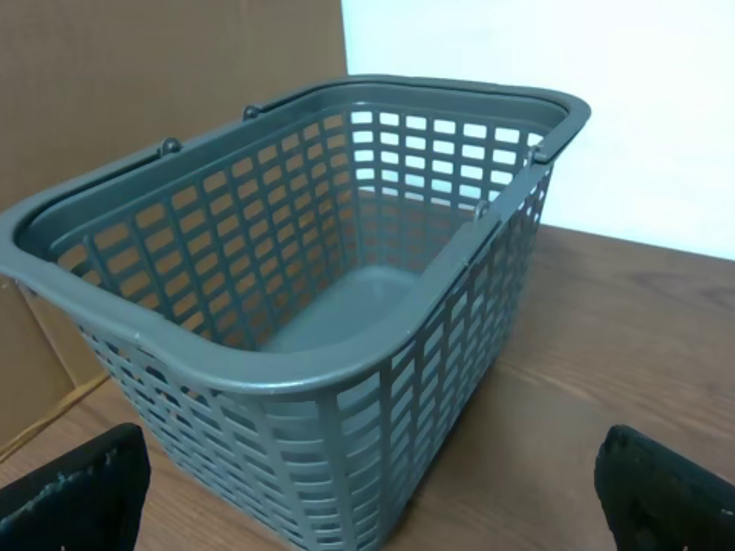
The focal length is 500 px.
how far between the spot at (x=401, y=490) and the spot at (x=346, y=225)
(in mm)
353 millimetres.
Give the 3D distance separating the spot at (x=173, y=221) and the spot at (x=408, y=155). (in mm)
285 millimetres.
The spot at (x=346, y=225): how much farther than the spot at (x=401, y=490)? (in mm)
261 millimetres.
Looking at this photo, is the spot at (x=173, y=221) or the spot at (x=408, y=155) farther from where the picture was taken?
The spot at (x=408, y=155).
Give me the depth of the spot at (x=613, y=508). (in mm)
89 millimetres.
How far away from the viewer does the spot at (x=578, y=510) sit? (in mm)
419 millimetres.
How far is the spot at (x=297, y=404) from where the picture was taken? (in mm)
228 millimetres.
